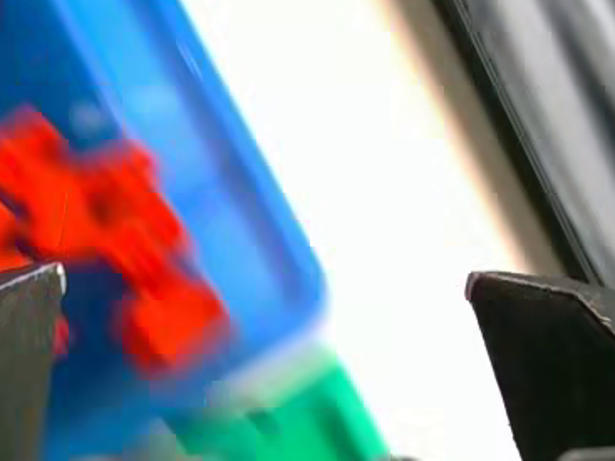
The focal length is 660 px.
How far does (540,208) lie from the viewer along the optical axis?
1.147 feet

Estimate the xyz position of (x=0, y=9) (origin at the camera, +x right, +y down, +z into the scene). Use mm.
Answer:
(-110, -80, 231)

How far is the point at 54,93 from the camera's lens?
0.230 meters

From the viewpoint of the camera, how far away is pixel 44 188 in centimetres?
21.6

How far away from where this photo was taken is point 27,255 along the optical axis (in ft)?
0.672

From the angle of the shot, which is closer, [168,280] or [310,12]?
[168,280]

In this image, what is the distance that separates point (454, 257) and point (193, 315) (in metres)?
0.146

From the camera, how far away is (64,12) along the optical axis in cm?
24.2

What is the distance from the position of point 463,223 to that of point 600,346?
0.840 feet

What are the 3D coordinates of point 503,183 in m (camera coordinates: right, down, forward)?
(0.098, -0.023, 0.351)

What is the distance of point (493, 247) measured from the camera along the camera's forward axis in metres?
0.334

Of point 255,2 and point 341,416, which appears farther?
point 255,2

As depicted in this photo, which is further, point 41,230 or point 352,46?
point 352,46

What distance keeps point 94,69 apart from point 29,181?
5.2 cm

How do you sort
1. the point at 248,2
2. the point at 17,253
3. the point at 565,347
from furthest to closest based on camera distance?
1. the point at 248,2
2. the point at 17,253
3. the point at 565,347

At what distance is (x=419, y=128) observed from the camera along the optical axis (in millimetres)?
333

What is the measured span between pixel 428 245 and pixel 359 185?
4.4 centimetres

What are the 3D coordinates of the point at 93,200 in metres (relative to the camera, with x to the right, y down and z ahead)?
(-0.074, -0.010, 0.221)

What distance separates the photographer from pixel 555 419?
3.36 inches

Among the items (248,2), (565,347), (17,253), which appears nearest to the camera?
(565,347)

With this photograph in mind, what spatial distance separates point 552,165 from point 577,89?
49 millimetres

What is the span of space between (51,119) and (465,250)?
19.8 cm

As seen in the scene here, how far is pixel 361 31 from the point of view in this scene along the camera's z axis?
1.088 ft
